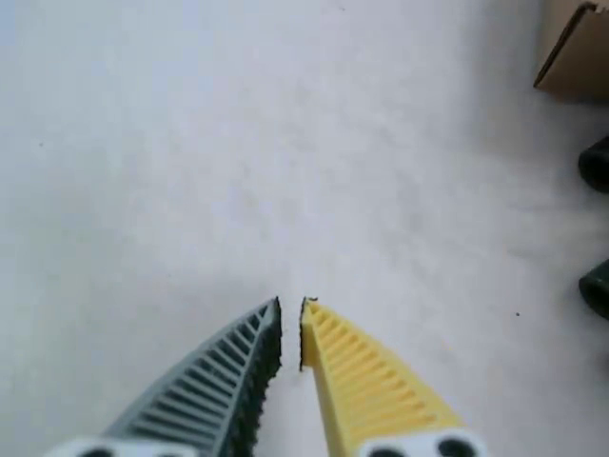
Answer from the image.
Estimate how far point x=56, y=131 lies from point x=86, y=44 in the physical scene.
5.2 centimetres
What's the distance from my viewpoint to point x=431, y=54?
19.3 centimetres
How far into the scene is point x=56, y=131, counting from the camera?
21.1 centimetres
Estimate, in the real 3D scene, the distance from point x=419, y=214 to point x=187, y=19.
15.4 centimetres
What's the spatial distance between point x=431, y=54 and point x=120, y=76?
15.0 centimetres
